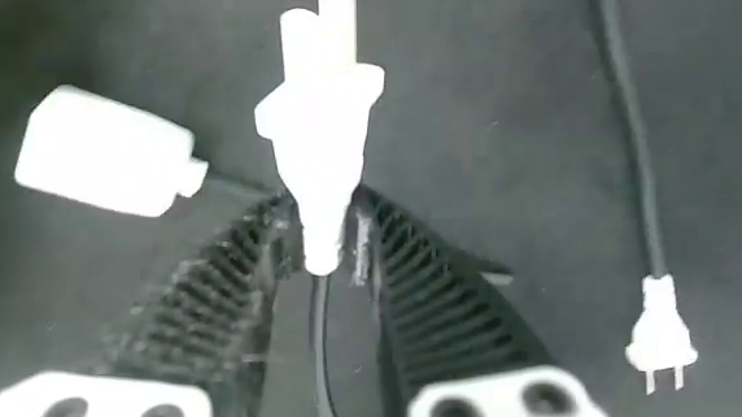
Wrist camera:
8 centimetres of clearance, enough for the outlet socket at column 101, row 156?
Yes
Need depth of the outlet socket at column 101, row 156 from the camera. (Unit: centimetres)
Around 19.3 centimetres
